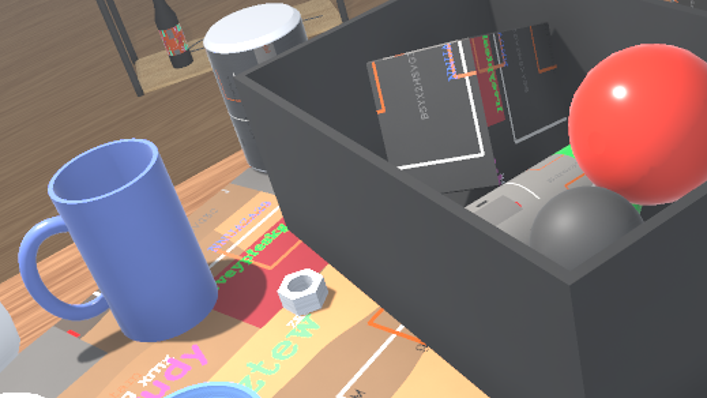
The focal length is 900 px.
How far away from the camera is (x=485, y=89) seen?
500mm

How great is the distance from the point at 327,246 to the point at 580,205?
0.191m

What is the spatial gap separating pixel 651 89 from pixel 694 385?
0.137m

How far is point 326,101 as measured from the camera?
602 mm

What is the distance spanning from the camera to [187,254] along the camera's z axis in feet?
1.808

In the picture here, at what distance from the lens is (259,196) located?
67.5cm

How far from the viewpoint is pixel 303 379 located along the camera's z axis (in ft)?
1.647

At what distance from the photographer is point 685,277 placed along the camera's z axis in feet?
1.220

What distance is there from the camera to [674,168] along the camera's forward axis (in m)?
0.420

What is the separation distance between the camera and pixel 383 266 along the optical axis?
0.498 metres

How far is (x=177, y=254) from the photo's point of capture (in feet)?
1.783

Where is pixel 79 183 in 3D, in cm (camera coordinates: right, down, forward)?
(-16.8, -1.0, 55.7)

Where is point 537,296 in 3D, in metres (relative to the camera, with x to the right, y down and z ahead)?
(0.074, 0.039, 0.359)

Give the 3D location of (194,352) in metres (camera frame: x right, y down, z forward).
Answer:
(-0.097, 0.093, 0.545)
